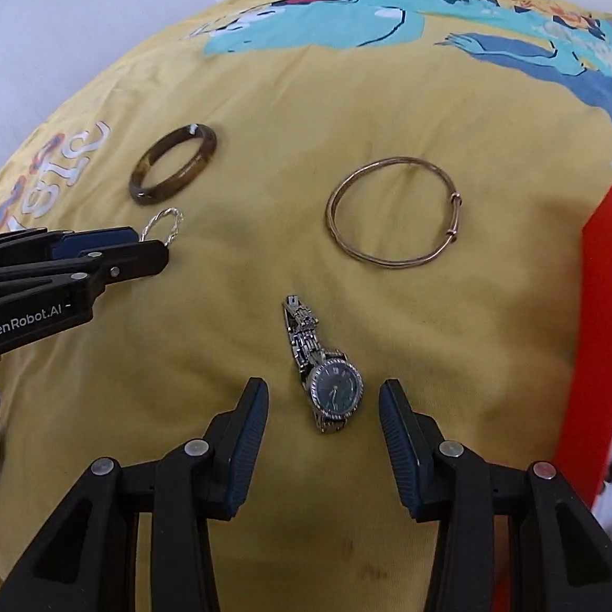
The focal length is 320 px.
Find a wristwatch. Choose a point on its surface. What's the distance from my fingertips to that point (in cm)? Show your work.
Where the fingertips would meet: at (326, 394), depth ≈ 12.9 cm
Wristwatch: at (331, 381), depth ≈ 12.0 cm
Ahead = object depth - fingertip depth = 12.0 - 12.9 = -0.9 cm
Right of the fingertips ≈ 0.2 cm
Down from the fingertips ≈ -0.8 cm
Total distance = √(ahead² + right² + down²) = √((-0.9)² + 0.2² + (-0.8)²) = 1.2 cm
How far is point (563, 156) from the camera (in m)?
0.143
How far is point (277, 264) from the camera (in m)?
0.149
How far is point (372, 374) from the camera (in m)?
0.121
